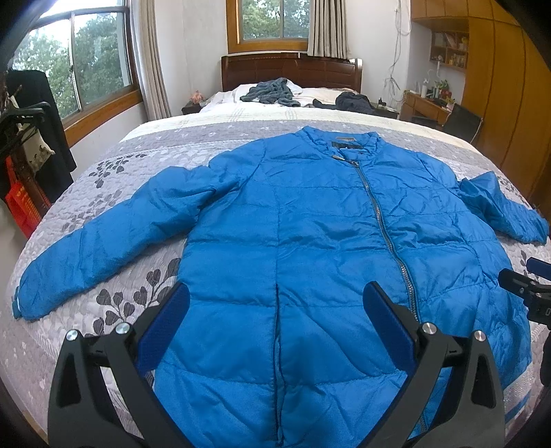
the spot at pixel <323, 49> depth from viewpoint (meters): 1.821
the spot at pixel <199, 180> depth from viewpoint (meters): 0.267
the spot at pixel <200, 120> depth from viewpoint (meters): 0.594
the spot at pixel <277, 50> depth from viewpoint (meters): 1.964
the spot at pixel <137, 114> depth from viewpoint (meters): 1.440
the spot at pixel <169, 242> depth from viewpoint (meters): 0.239
